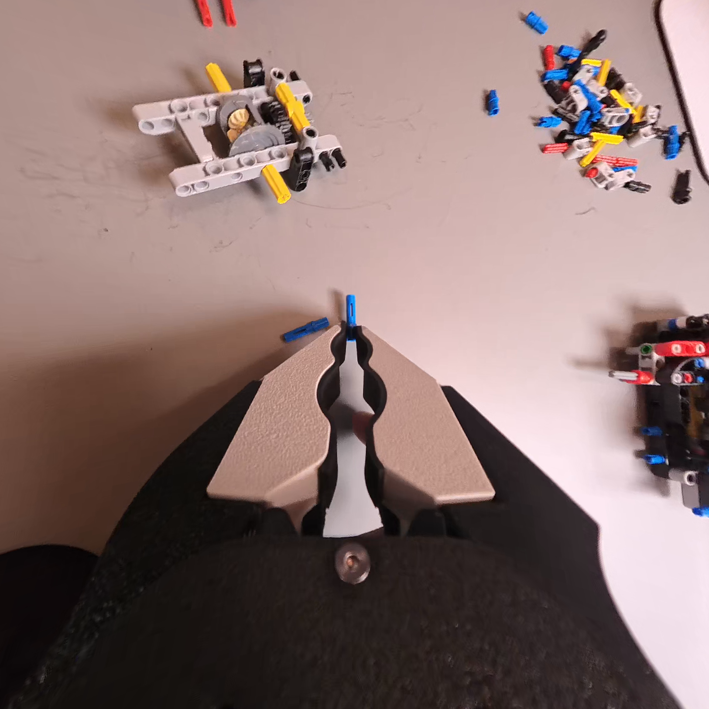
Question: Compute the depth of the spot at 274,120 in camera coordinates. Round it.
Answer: Roughly 15 cm from the viewpoint.

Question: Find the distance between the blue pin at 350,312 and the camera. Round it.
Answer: Around 15 cm.

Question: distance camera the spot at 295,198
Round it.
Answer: It's roughly 16 cm from the lens.

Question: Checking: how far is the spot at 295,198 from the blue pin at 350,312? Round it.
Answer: Close to 7 cm.

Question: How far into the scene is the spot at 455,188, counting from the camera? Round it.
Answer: About 18 cm.

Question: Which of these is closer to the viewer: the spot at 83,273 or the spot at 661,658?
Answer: The spot at 83,273 is nearer.

